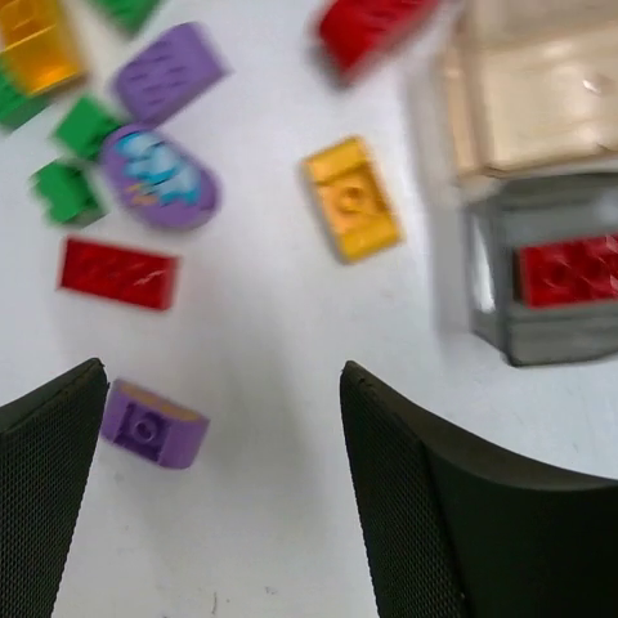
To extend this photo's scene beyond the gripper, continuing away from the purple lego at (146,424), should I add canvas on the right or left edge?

right

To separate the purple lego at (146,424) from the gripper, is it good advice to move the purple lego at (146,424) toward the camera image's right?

no

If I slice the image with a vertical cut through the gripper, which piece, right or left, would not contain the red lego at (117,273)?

right

